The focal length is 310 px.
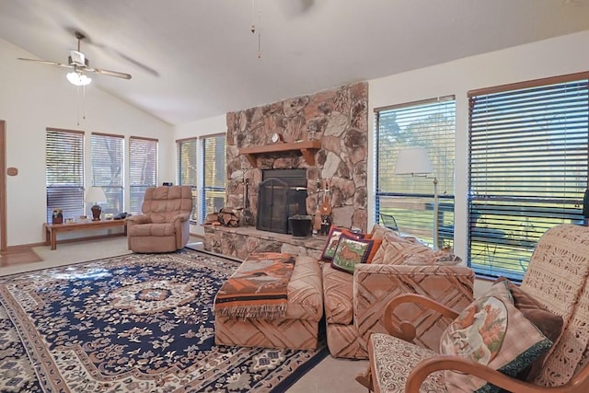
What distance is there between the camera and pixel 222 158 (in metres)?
6.30

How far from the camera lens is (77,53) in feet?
12.5

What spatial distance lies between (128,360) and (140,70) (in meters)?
4.52

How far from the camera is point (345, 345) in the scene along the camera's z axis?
2111mm

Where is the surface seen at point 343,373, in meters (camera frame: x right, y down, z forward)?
(0.31, 1.12, 1.97)

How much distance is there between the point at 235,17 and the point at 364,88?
1.75 meters

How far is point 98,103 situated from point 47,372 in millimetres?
5680

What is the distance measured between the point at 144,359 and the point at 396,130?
3429 mm

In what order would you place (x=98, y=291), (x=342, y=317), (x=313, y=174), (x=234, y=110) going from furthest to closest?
1. (x=234, y=110)
2. (x=313, y=174)
3. (x=98, y=291)
4. (x=342, y=317)

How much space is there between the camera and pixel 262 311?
217cm

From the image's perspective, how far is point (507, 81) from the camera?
2973 millimetres

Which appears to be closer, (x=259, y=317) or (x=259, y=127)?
(x=259, y=317)

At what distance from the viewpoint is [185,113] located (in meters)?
6.39

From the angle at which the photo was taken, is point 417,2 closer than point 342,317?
No

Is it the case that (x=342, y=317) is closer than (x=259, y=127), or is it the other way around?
(x=342, y=317)

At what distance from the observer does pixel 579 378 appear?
0.95m

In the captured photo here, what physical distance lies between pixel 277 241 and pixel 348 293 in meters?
2.20

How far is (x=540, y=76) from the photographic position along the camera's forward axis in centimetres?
281

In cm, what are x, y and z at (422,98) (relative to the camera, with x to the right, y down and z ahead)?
(146, -112, 354)

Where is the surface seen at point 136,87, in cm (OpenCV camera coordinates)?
(-291, -200, 571)

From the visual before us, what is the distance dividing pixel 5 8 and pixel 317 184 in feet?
16.0

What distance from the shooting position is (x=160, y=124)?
7.11 m

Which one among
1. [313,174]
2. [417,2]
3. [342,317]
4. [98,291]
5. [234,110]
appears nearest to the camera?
[342,317]
